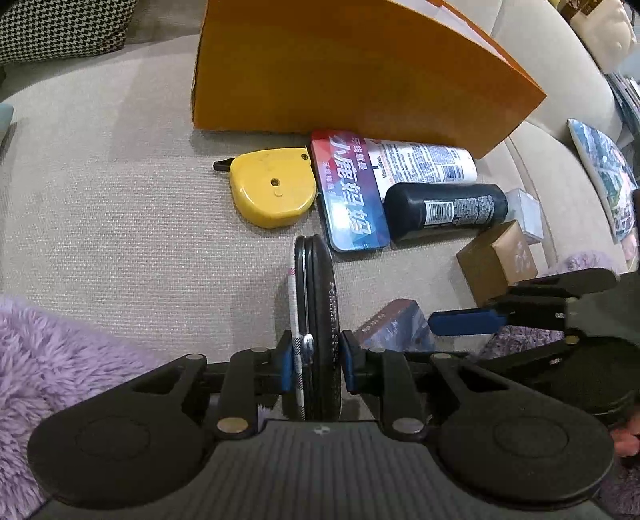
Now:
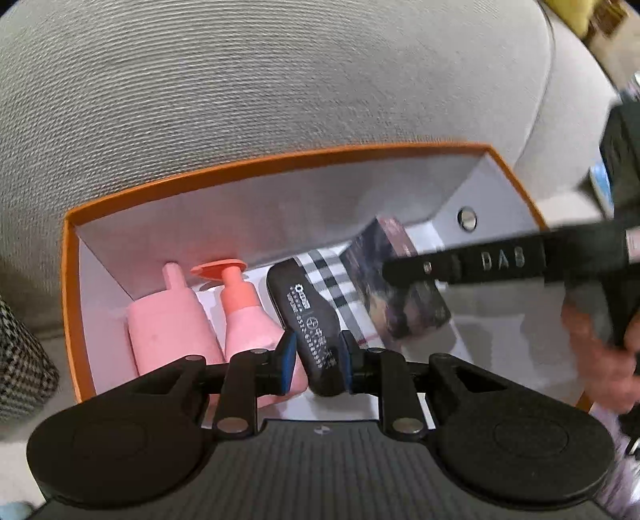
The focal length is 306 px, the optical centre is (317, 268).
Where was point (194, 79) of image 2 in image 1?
out of view
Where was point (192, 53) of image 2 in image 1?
out of view
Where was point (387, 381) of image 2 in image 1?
on the gripper
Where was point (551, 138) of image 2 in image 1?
[515, 51]
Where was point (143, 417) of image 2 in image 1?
on the gripper
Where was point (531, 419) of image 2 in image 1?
on the gripper
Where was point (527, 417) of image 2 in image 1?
on the gripper
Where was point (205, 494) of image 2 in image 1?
on the gripper
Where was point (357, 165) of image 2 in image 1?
out of view
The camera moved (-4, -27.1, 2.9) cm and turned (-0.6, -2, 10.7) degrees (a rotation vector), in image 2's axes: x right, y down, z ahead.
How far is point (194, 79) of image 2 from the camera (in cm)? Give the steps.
In image 1: out of view, so can't triangulate
Depth by eye ≈ 11.3 cm
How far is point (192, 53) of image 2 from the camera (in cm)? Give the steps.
In image 1: out of view, so can't triangulate
Depth by eye ≈ 10.4 cm
